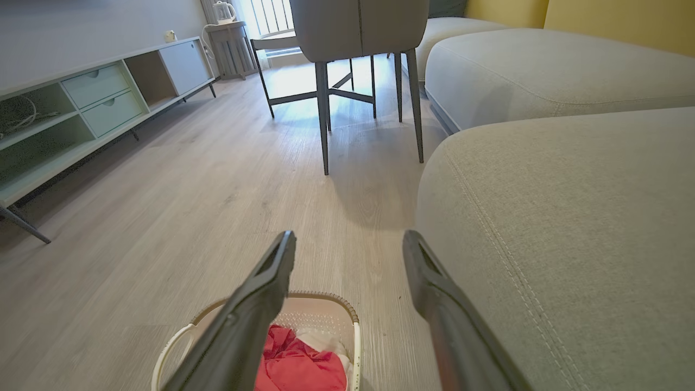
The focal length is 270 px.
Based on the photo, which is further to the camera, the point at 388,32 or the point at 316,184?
the point at 316,184

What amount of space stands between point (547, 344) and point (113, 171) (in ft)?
6.24

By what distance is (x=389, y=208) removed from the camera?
0.82 m

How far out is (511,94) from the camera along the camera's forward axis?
647mm

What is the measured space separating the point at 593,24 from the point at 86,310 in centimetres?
204.0

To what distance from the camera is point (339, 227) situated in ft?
2.60

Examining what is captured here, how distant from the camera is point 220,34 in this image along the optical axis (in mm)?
2429

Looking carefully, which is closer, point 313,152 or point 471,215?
point 471,215

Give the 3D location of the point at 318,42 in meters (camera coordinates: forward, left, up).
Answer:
(0.827, 0.086, 0.465)

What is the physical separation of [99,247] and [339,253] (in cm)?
87.0

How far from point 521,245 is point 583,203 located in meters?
0.07

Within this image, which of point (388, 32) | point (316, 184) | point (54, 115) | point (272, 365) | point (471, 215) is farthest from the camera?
point (54, 115)

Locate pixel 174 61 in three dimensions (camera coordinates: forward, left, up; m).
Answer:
(1.874, 1.225, 0.930)

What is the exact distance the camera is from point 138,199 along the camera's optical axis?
1.13 m

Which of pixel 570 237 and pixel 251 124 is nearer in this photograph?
pixel 570 237

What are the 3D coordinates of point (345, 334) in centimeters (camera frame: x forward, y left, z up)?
(43.3, 0.2, -23.3)

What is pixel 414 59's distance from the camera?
0.90 m

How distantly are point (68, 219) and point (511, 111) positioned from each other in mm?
1684

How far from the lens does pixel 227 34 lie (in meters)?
2.44

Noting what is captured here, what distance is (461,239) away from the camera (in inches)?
12.81

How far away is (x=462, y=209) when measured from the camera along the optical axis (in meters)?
0.34

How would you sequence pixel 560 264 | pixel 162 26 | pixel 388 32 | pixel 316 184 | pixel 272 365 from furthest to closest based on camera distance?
pixel 162 26, pixel 316 184, pixel 388 32, pixel 272 365, pixel 560 264

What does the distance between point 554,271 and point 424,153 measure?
876 mm
